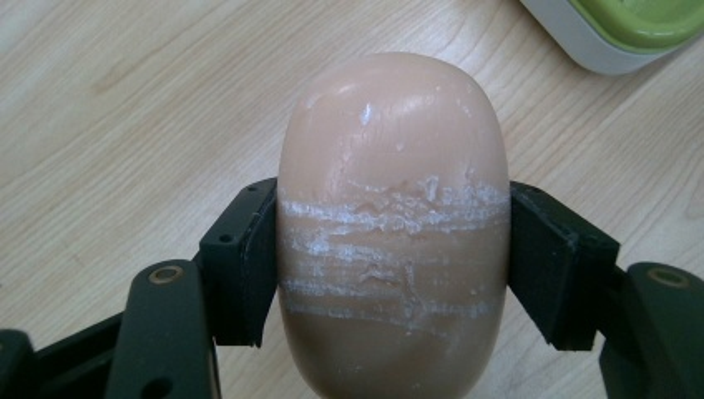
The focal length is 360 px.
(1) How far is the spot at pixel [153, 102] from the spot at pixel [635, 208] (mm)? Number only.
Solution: 223
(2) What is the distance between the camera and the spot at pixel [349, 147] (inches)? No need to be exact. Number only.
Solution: 3
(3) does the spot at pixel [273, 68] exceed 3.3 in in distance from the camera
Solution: Yes.
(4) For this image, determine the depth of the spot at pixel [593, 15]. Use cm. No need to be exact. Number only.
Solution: 13
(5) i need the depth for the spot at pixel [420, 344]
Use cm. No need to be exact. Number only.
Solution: 7
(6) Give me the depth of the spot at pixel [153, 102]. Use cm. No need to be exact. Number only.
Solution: 17
